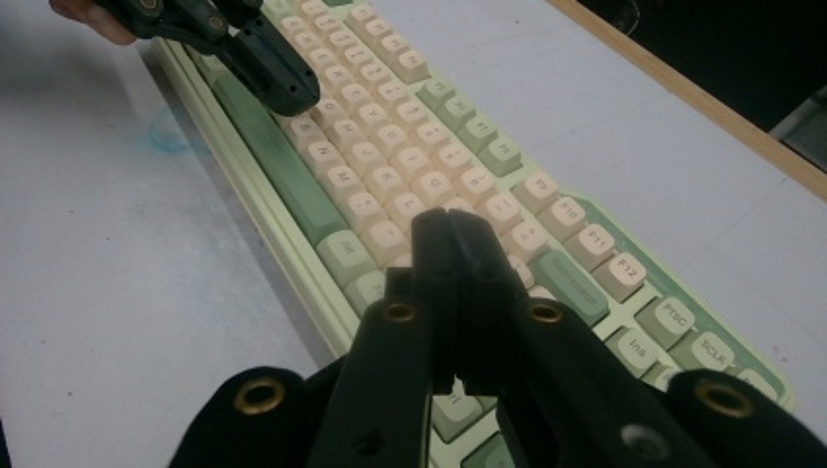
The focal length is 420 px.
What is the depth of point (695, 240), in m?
0.272
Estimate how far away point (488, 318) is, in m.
0.080
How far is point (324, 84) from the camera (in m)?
0.245
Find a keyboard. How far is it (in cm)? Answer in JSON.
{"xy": [394, 151], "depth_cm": 21.9}
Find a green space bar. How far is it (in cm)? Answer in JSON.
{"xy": [316, 217], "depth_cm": 18.4}
